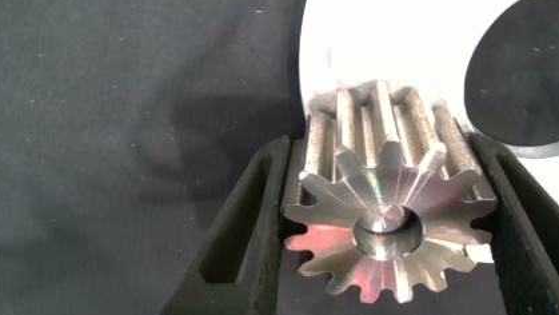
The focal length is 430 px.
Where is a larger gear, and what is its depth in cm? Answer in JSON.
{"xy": [394, 194], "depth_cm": 9.7}
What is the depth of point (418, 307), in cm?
17.8
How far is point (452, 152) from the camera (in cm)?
10.1
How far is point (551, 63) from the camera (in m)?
0.118
